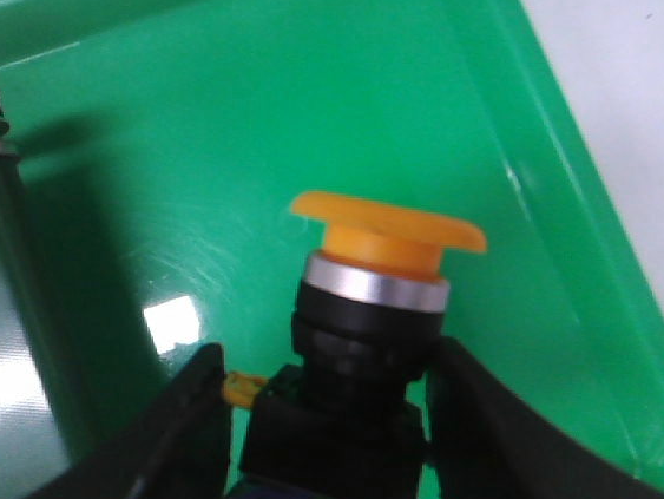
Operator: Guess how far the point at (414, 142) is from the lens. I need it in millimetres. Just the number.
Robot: 275
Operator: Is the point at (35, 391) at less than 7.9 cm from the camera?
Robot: nope
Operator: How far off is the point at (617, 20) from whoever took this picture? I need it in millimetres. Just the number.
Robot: 294
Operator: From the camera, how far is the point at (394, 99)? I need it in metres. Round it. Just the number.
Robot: 0.27
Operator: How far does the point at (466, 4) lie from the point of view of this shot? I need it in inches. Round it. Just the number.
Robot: 10
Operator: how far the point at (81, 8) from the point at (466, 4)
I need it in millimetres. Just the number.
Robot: 170
